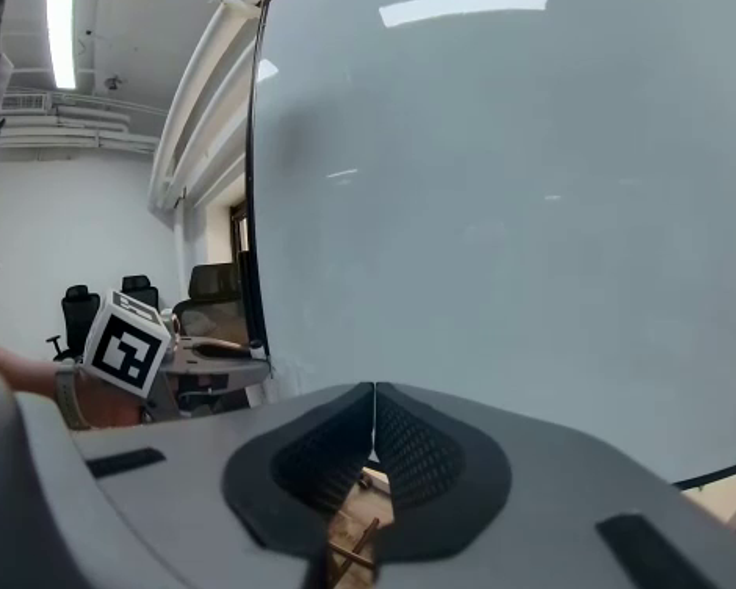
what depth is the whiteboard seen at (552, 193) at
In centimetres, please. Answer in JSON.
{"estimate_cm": 15.4}

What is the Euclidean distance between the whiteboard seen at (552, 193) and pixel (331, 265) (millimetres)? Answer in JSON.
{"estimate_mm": 240}

